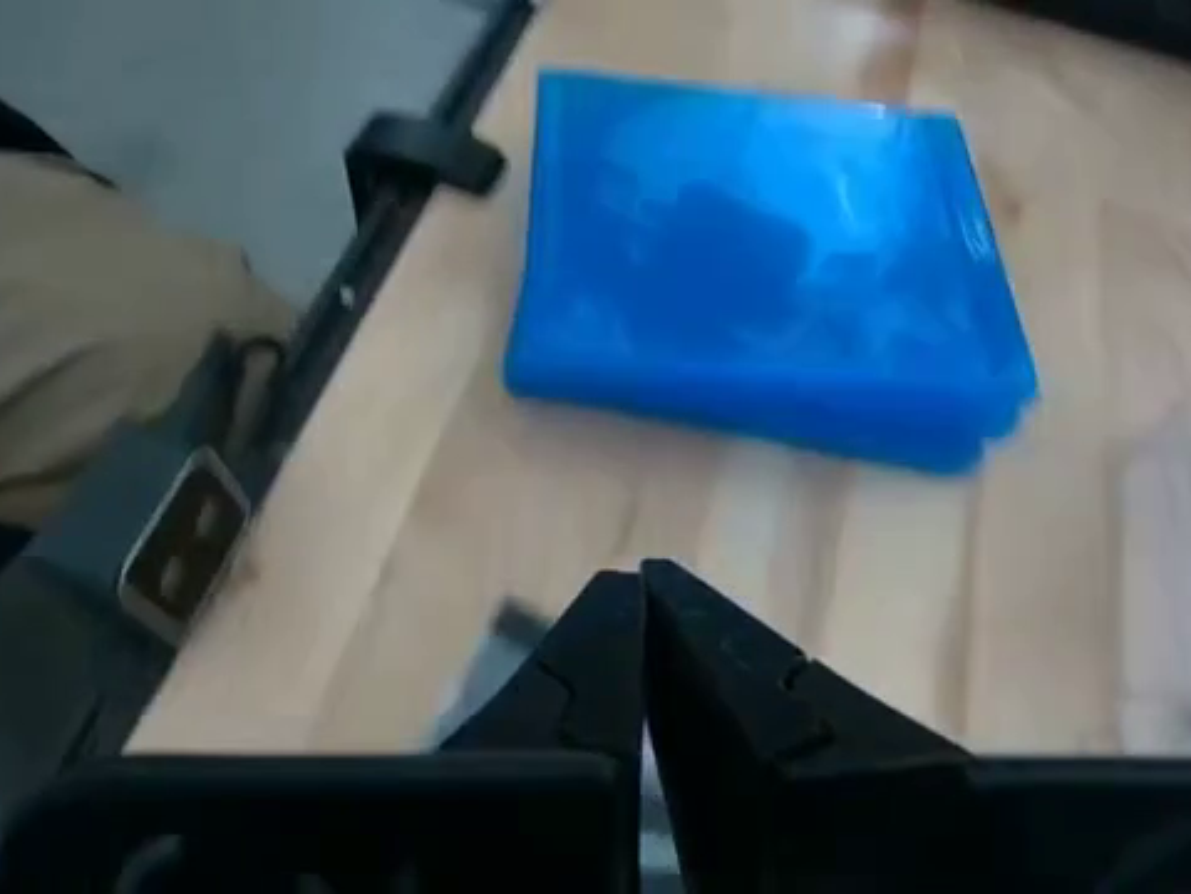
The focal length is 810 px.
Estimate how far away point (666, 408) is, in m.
0.27
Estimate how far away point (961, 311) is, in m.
0.28
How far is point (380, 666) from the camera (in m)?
0.24
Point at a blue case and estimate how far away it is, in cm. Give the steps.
Position in the image: (765, 299)
Endpoints: (529, 240), (1014, 301)
Span in pixels = √((1014 - 529)² + (301 - 240)²) = 489 px
True span ≈ 16.9 cm
Depth = focal length · true span / span in pixels = 810 · 16.9 / 489 = 28.0 cm
